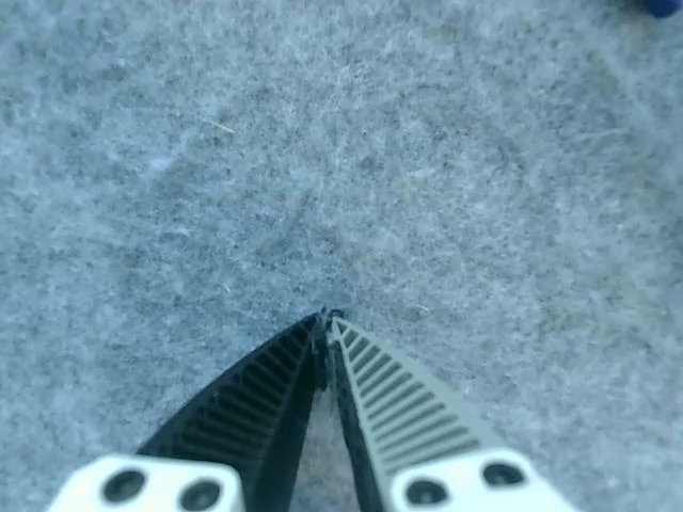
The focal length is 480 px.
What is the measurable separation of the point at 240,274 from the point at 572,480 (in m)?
0.097

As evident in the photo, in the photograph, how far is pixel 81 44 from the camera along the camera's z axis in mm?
116

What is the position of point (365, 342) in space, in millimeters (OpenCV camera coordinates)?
(5, 23, 108)

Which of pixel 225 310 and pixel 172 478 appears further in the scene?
pixel 225 310

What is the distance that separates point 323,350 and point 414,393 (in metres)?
0.033

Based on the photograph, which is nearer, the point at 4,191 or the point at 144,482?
the point at 144,482

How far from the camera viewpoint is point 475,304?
117 millimetres

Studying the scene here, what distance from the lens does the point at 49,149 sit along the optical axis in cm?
11.9

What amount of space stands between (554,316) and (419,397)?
1.90 inches

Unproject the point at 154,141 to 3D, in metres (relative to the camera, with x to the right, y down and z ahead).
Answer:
(-0.046, -0.024, 0.117)

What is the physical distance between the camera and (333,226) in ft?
0.383

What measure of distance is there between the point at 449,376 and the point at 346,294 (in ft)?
0.107

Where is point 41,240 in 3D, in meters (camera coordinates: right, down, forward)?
(-0.076, 0.000, 0.122)

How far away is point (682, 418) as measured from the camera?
0.387 feet

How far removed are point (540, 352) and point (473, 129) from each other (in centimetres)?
5.6

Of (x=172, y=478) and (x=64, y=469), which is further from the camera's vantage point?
(x=64, y=469)

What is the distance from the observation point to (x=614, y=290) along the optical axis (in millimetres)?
116

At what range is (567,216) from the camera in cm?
11.5

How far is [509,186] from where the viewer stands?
11.5cm

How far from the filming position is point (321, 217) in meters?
0.117
